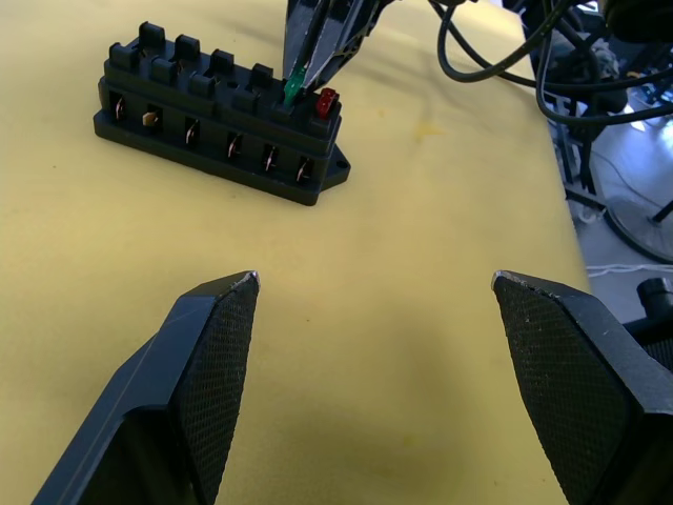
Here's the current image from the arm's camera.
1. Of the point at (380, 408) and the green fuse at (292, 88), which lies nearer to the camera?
point at (380, 408)
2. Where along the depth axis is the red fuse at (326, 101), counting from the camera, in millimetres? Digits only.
166
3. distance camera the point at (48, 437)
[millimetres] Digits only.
104
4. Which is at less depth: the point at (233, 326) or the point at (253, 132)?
point at (233, 326)
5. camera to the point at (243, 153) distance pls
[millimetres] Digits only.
172
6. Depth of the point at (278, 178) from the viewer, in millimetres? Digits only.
173
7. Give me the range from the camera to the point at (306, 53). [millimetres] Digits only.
165
